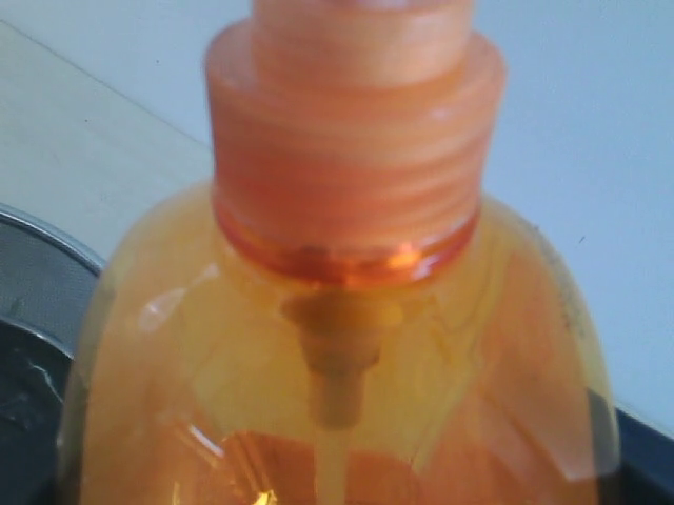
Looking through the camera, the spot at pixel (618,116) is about 12.1 inches away.
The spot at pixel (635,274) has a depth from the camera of 13.6 inches.
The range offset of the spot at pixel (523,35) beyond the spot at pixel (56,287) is 4.1 inches.
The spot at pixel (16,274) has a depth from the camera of 8.0 inches.
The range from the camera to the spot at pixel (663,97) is 11.5 inches.
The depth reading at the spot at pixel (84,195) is 13.5 inches.
